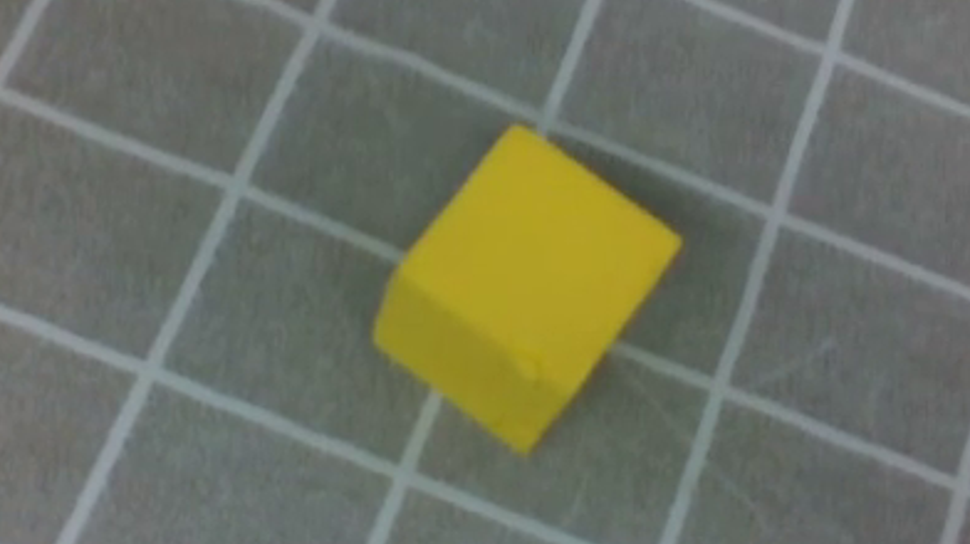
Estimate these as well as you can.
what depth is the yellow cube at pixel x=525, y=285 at Roughly 0.233 metres from the viewpoint.
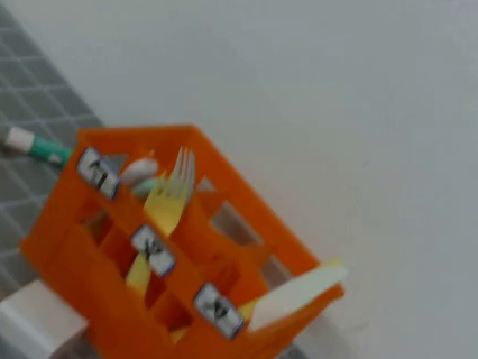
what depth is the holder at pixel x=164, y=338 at Roughly 0.464 metres from the viewpoint.
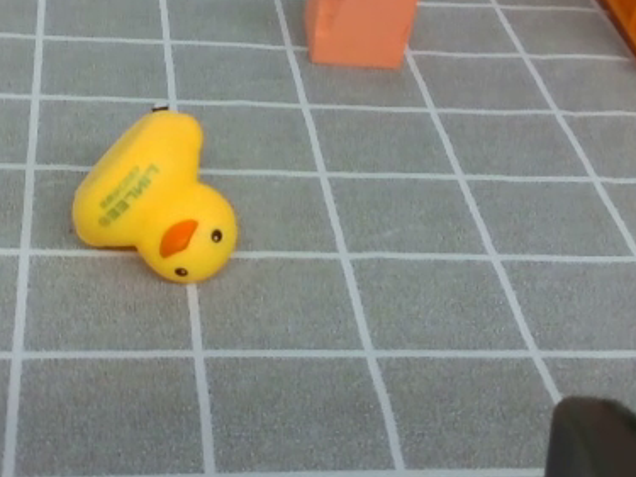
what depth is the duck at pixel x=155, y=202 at Roughly 0.293 metres from the viewpoint.
